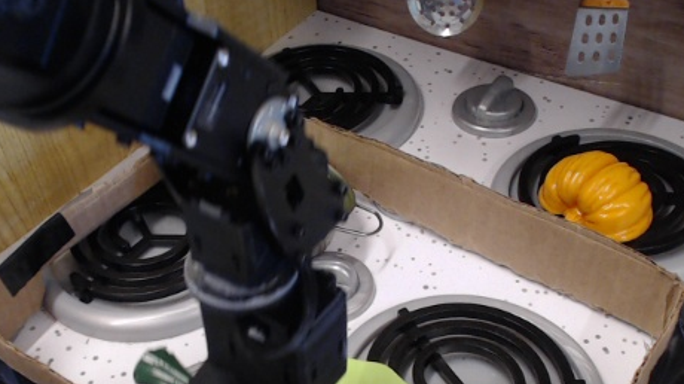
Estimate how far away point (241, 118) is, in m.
0.24
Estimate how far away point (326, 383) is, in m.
0.33
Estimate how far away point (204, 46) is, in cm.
22.7
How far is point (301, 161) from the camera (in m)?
0.27
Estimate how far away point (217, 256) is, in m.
0.29
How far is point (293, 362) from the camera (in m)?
0.30
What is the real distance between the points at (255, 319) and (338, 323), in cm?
3.0
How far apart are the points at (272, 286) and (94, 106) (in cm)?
12.5
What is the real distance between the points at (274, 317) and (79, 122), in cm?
12.0
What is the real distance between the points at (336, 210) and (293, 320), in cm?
4.1
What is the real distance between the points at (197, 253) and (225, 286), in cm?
1.4
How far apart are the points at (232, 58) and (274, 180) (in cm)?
4.5
